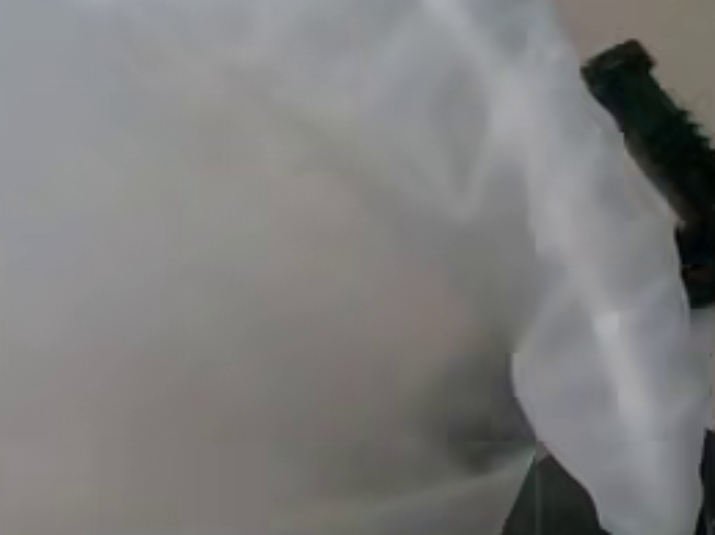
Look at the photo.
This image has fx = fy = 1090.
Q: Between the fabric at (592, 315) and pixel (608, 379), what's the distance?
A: Somewhere around 0.005 meters.
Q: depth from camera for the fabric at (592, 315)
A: 0.077 meters from the camera.
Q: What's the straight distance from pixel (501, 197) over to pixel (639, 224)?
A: I'd say 0.014 meters.
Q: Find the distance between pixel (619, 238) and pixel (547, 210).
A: I'd say 0.006 meters.
